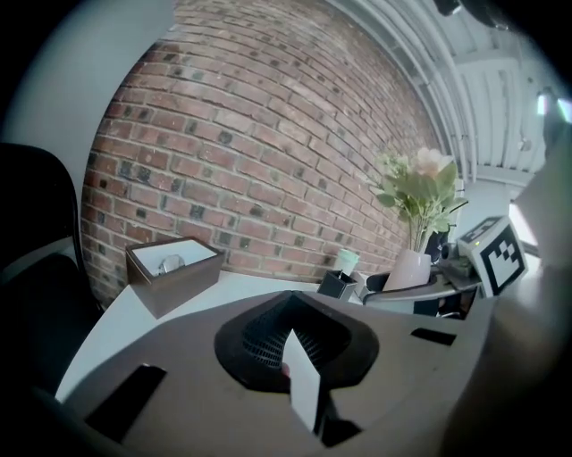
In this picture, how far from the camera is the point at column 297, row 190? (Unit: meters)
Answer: The camera is 0.452 meters from the point at column 297, row 190.
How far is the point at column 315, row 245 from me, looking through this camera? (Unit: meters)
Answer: Roughly 0.542 meters from the viewpoint.
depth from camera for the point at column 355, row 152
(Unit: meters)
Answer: Somewhere near 0.503 meters.
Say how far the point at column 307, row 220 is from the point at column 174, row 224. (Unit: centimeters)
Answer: Straight line: 44.3 centimeters.
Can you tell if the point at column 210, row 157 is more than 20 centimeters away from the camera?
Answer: yes
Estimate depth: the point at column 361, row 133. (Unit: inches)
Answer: Around 19.4 inches.
